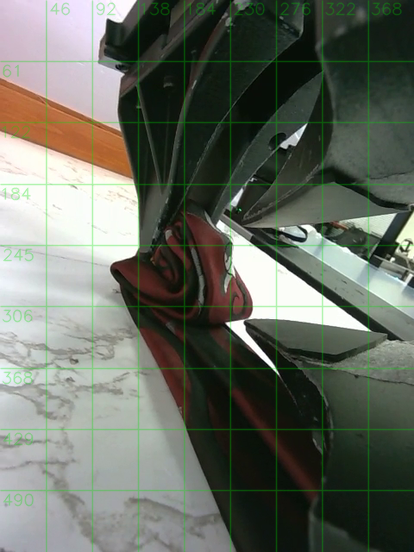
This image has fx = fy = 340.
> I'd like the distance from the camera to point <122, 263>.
154 mm.
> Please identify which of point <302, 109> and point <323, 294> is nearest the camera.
Point <302, 109>.
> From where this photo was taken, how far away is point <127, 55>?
154 mm.
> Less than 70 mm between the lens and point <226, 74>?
Nope.
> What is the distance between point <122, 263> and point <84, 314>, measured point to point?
31 mm.
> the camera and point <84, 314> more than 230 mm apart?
Nope.
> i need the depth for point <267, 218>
122 mm.
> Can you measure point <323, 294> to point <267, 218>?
258 mm.
